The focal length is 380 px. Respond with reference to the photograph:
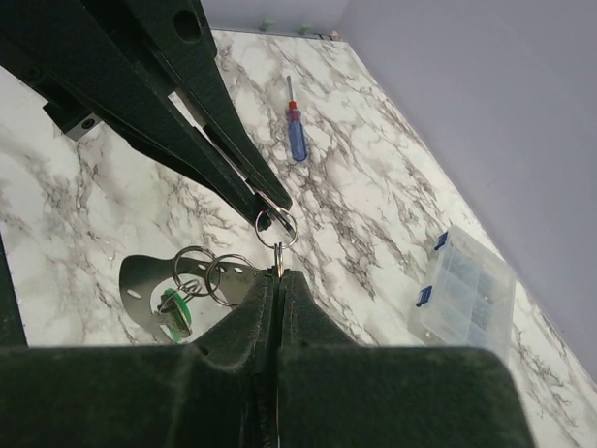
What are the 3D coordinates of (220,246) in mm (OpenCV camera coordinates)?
(-94, 27, 457)

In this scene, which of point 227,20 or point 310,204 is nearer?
point 310,204

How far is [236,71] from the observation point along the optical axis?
649 millimetres

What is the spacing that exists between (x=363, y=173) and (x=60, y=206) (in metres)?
0.44

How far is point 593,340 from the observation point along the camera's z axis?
607 millimetres

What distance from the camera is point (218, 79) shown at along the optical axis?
132 millimetres

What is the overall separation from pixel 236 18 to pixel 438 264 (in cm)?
60.5

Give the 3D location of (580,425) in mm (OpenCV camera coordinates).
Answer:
(415, 296, 547)

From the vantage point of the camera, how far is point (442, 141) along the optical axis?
754mm

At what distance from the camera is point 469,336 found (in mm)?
494

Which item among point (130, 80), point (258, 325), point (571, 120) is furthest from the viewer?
point (571, 120)

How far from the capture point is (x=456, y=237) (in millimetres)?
587

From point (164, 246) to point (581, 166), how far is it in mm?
614

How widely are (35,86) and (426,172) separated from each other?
0.68 m

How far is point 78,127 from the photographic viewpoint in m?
0.17

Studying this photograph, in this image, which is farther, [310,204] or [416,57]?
[416,57]

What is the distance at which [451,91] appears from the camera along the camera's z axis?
71.9 centimetres
